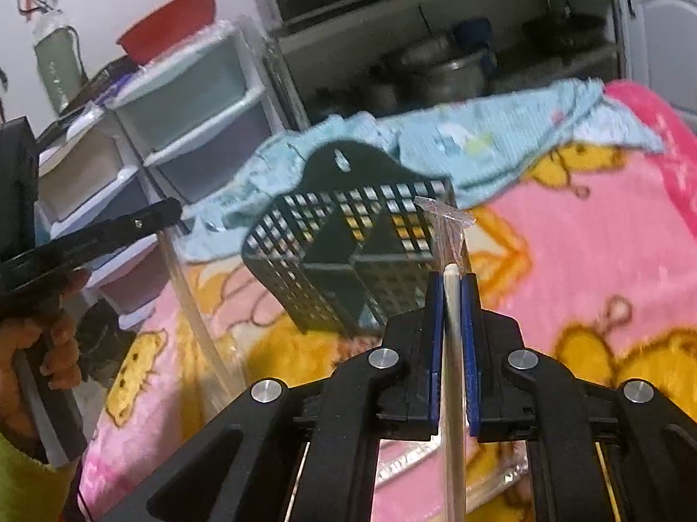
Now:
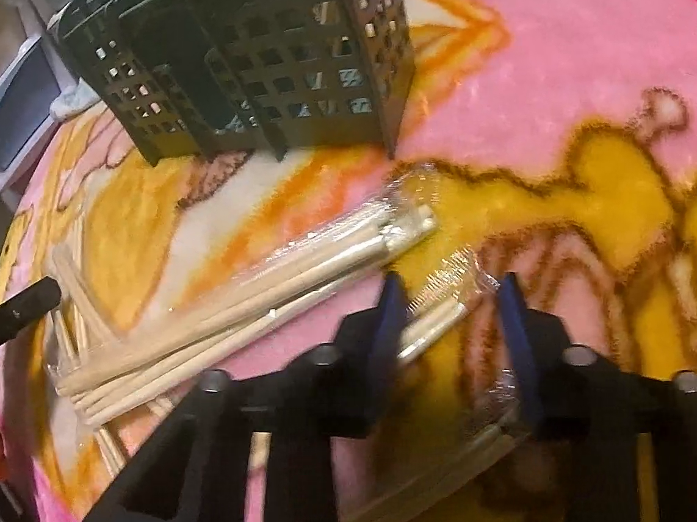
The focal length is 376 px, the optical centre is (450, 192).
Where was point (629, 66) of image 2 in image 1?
[603, 279]
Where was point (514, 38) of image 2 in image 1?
[534, 264]
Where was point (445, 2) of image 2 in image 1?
[492, 231]
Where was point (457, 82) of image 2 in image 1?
[500, 299]
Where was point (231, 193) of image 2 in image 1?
hidden
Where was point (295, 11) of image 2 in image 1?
[420, 291]
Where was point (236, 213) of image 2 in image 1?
hidden
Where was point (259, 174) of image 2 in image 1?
hidden
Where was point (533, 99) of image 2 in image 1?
[542, 311]
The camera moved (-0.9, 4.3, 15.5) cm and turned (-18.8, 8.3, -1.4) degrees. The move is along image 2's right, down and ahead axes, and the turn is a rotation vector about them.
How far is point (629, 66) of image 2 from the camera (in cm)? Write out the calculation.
In image 1: (603, 279)
Lens distortion: too large to triangulate
Depth by eye ≈ 17.8 cm
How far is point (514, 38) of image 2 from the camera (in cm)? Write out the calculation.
In image 1: (534, 264)
Lens distortion: too large to triangulate
Depth by eye ≈ 20.2 cm
